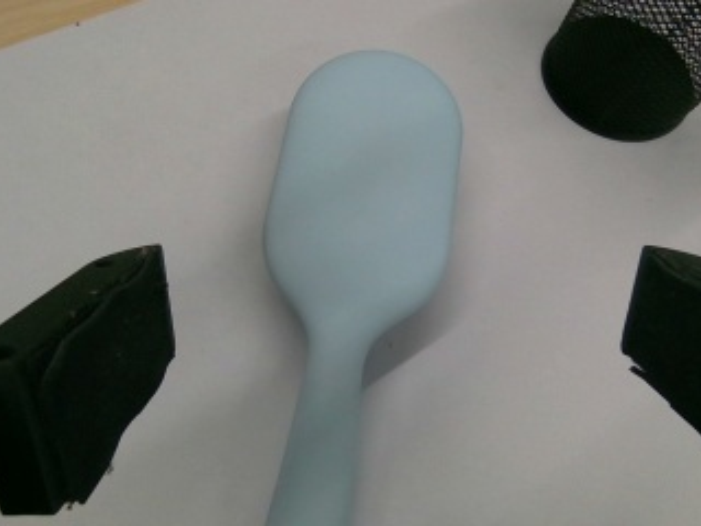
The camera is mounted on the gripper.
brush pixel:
364,209
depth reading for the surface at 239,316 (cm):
20.2
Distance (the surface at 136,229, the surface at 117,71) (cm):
9.3
